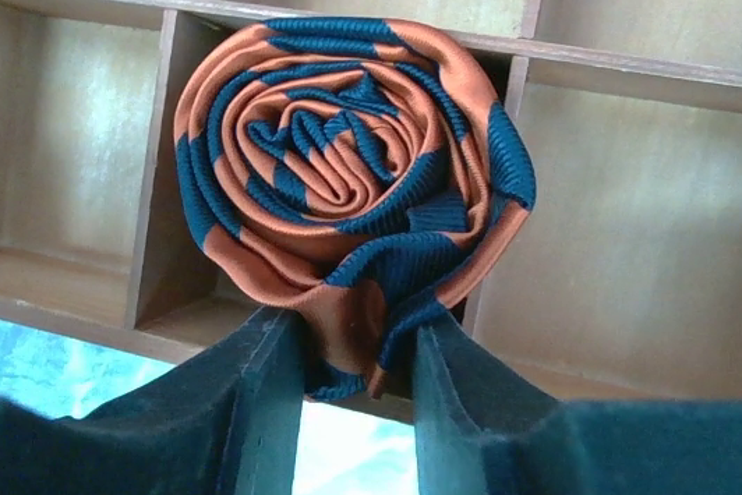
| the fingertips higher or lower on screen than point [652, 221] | lower |
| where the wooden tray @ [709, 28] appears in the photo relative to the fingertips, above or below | above |
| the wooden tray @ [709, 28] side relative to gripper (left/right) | right |
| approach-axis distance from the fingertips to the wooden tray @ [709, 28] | 6.3 cm |
